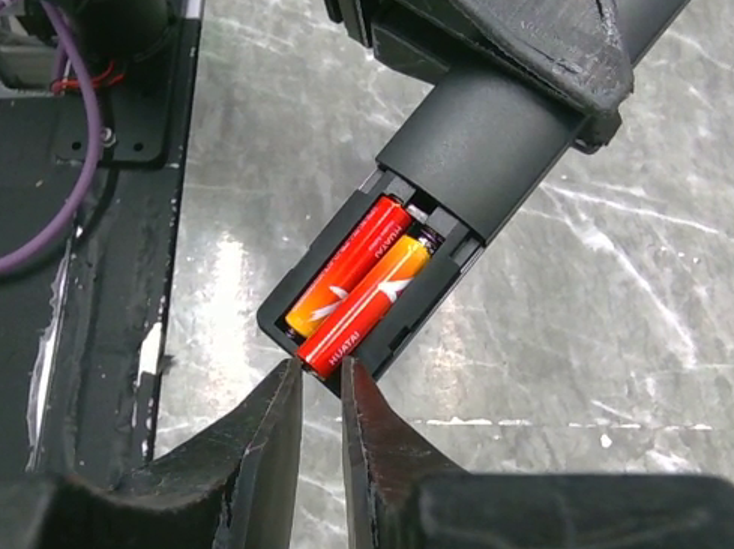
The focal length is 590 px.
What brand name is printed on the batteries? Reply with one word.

HUATAI

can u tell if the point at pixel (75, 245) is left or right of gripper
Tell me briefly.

Left, no doubt.

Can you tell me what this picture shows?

A robot's dark gripper fingers are close to two red and orange batteries sitting in the open compartment of a black device, above a grey, scuffed surface.

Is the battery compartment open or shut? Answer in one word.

Open

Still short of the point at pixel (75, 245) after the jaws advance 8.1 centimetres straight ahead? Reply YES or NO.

YES

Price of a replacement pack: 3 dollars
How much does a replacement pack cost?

3 dollars

